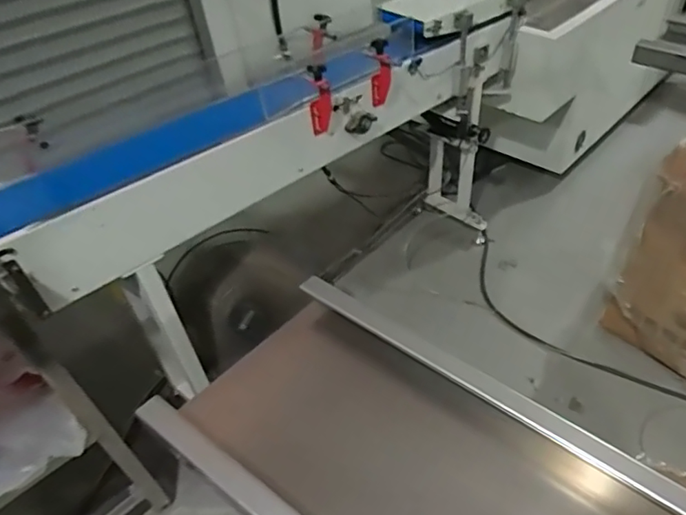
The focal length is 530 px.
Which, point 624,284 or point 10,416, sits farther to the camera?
point 624,284

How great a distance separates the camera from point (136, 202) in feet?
3.964

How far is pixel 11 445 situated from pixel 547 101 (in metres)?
2.064

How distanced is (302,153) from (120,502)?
102.2 centimetres

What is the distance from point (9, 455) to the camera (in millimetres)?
1181

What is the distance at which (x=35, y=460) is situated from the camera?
1176 mm

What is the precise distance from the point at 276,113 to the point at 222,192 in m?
0.247

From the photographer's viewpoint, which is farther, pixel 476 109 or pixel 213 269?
pixel 476 109

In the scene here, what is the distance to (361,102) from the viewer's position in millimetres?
1578

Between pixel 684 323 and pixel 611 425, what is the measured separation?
0.414 metres

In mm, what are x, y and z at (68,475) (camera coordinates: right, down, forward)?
(-723, 596, 1540)

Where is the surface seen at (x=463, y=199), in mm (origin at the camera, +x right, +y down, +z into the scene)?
(538, -252, 2305)

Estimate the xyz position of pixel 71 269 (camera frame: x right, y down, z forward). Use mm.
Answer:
(-527, 31, 1179)

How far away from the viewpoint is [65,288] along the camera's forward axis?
3.911ft

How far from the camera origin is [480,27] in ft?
5.924

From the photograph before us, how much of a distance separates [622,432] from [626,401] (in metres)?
0.110

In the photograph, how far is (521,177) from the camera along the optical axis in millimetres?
2760

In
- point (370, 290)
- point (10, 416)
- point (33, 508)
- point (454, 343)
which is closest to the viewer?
point (10, 416)

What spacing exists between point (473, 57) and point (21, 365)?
159.2 cm

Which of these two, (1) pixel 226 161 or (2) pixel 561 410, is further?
(2) pixel 561 410

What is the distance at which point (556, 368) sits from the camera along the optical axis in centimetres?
178.1

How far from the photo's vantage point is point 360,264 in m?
2.306

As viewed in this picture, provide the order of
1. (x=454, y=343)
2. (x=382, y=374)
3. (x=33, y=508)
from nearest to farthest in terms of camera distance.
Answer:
(x=382, y=374) → (x=33, y=508) → (x=454, y=343)
